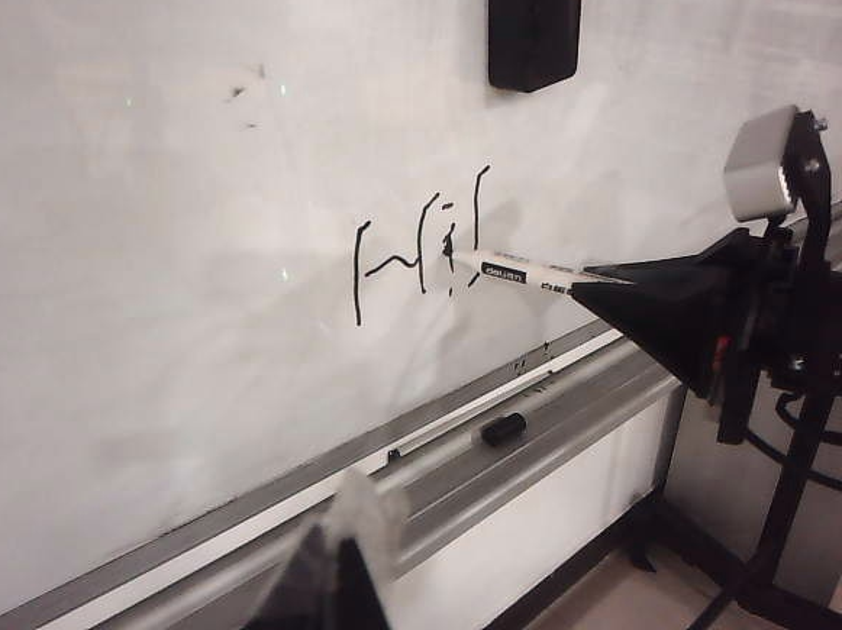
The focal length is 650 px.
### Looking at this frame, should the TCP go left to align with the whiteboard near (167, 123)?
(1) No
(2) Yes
2

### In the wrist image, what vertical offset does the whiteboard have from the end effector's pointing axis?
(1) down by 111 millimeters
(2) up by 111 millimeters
2

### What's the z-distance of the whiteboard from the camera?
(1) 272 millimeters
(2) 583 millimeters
1

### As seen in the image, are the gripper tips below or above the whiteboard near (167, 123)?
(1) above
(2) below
2

